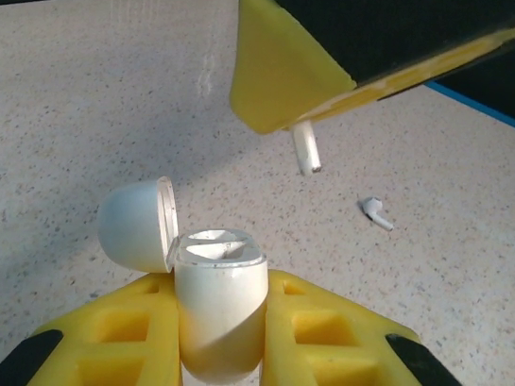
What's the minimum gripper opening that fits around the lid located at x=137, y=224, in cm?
1.8 cm.

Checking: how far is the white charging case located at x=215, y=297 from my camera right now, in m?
0.072 m.

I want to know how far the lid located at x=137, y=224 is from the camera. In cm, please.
7.7 cm.

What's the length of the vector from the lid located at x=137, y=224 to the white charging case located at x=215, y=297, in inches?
0.9 in.

